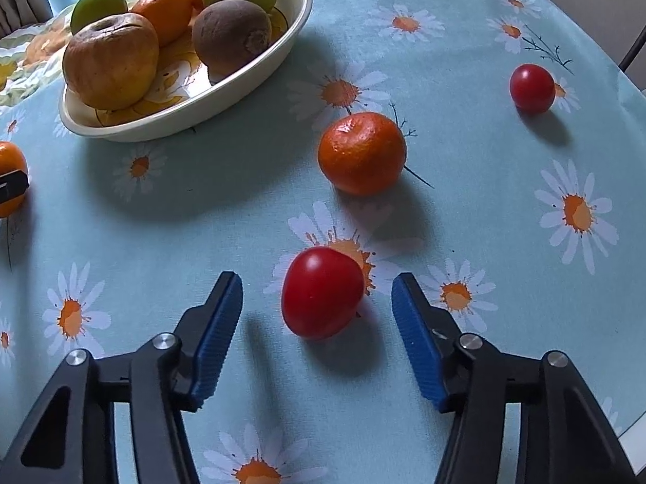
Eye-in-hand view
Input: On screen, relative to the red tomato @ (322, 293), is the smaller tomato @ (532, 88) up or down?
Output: Up
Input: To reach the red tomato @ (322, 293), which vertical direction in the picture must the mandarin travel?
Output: Down
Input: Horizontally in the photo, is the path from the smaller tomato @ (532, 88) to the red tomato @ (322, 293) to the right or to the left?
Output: Left
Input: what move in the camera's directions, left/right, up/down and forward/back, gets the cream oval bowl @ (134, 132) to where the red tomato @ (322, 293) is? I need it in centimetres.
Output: Right by 9.7 cm, down by 6.7 cm, back by 3.8 cm
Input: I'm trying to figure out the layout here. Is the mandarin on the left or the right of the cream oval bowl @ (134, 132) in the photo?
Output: Right
